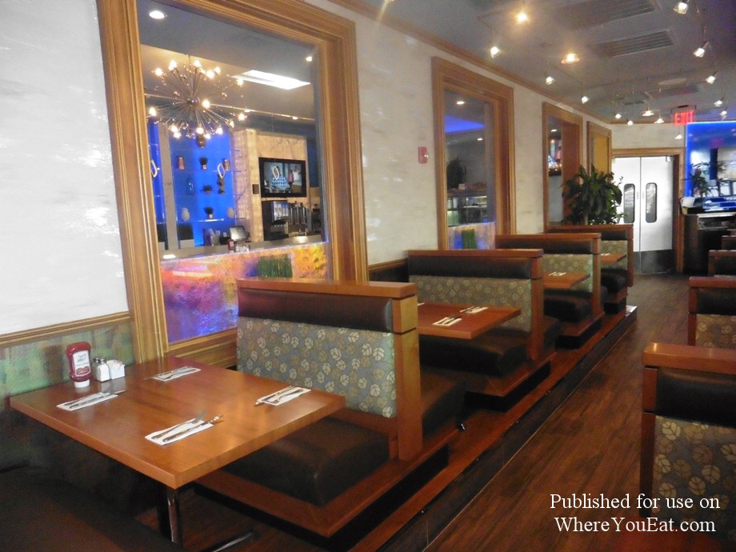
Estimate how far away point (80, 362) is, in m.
2.19
